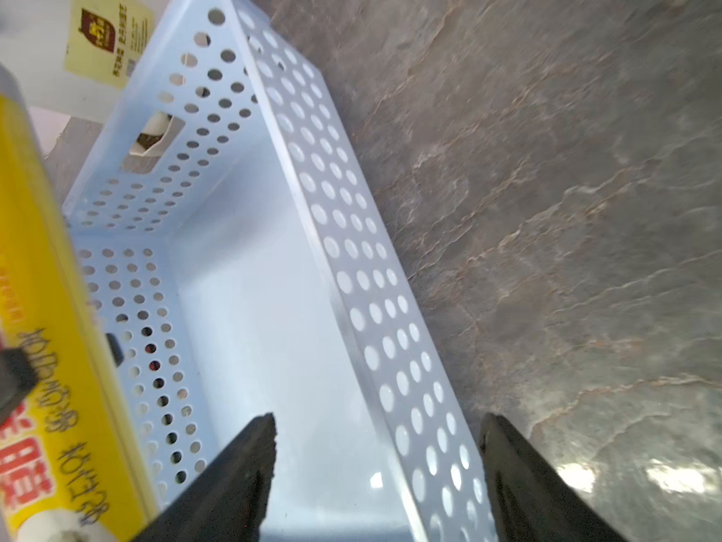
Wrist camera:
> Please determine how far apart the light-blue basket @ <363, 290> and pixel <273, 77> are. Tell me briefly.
4.1 inches or so.
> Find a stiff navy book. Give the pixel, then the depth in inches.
I can't answer that: there isn't a stiff navy book in the photo.
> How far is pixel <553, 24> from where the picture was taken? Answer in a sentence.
It's about 5.3 inches away.
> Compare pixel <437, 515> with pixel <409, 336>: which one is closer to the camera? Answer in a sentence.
Pretty sure it's pixel <437, 515>.
